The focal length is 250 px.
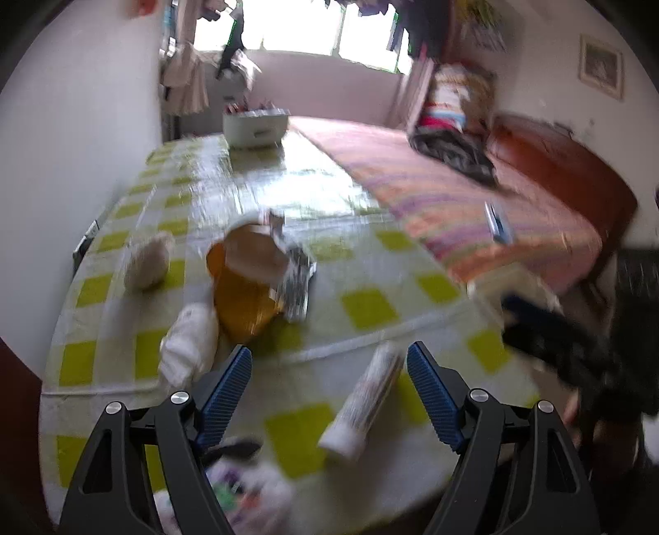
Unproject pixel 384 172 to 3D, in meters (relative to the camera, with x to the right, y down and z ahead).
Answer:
(0.152, -0.298, 0.645)

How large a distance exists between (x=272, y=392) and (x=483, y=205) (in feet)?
2.29

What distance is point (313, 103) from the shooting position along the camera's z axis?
2.21 m

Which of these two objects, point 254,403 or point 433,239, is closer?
point 254,403

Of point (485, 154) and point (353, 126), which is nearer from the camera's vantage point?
point (485, 154)

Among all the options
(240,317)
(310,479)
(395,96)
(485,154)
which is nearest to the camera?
(310,479)

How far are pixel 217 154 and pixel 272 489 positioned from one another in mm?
784

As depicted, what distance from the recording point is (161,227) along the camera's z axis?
1.105 feet

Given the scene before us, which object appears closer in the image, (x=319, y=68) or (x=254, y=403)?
(x=254, y=403)

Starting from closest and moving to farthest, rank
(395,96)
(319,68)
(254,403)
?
(254,403)
(319,68)
(395,96)

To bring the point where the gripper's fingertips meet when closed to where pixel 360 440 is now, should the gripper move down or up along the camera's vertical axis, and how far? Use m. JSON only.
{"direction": "down", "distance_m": 0.074}

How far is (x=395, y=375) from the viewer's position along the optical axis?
0.19 m

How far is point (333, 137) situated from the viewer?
3.088ft

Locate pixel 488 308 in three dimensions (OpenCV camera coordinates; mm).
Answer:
(211, 38, 288)

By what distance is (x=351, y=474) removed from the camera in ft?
0.48

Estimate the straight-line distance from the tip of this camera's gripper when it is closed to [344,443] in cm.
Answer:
7.4

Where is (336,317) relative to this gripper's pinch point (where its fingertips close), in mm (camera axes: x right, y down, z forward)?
(7, 5, 131)

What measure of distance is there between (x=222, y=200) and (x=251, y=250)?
9.62 inches

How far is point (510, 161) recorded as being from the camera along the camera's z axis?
1750 millimetres

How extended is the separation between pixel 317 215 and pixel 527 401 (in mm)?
413

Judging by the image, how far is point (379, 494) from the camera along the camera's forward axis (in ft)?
0.44

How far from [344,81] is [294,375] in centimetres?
293.9

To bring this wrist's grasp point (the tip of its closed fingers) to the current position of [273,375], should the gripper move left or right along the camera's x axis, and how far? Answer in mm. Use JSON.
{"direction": "left", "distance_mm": 48}

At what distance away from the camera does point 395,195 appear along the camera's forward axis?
0.55 metres

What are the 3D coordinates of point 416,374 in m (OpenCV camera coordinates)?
(0.040, 0.043, 0.105)

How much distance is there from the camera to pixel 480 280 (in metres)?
0.33

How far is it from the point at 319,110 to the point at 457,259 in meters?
2.61
